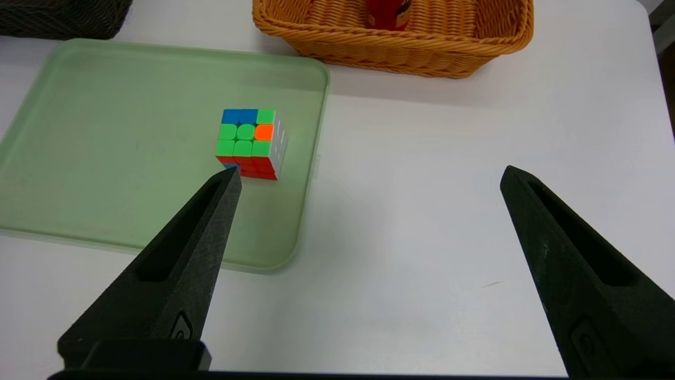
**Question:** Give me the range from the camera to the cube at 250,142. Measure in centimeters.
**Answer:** 34.3

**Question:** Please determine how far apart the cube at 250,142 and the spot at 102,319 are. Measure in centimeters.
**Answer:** 29.2

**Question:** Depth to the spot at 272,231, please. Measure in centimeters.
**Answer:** 36.7

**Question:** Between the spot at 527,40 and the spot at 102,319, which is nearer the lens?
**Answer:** spot at 102,319

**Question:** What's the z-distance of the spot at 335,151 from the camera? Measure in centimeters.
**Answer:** 40.0

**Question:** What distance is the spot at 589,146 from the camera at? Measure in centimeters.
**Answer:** 39.2

